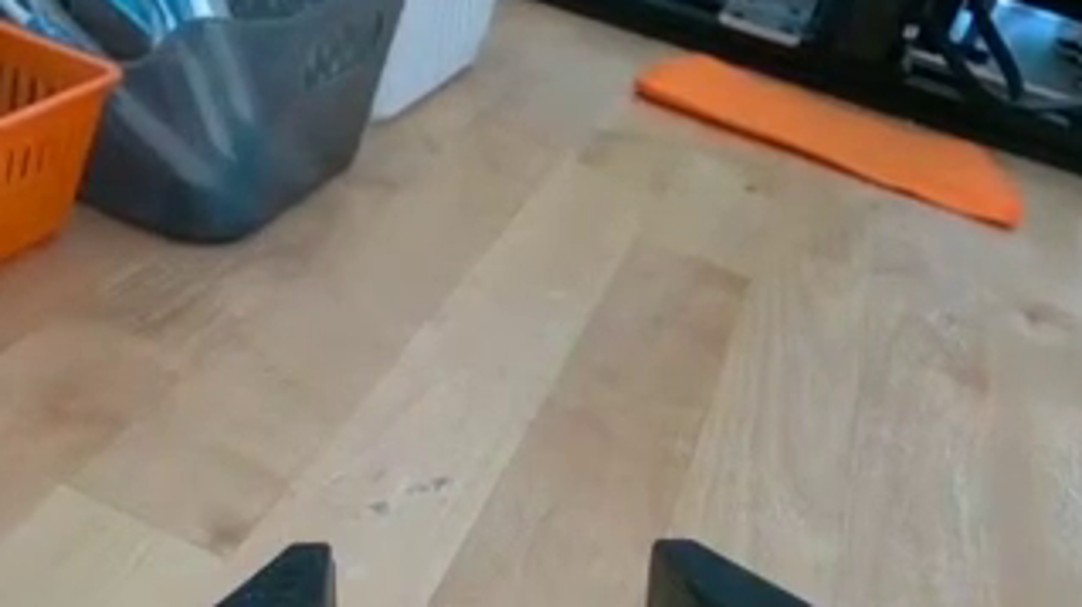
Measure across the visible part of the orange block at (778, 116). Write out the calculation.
Real size ≈ 20.5 cm
Edges: (645, 72), (1018, 196)
Size in the image = √((1018 − 645)² + (196 − 72)²) = 393 px
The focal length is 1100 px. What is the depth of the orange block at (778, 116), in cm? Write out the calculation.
Depth = focal length × real size / size in the image = 1100 × 20.5 / 393 = 57.4 cm
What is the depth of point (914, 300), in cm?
44.8
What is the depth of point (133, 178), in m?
0.367
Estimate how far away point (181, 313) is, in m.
0.341
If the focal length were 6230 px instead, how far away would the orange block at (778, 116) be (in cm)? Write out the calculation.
Depth = focal length × real size / size in the image = 6230 × 20.5 / 393 = 325.0 cm
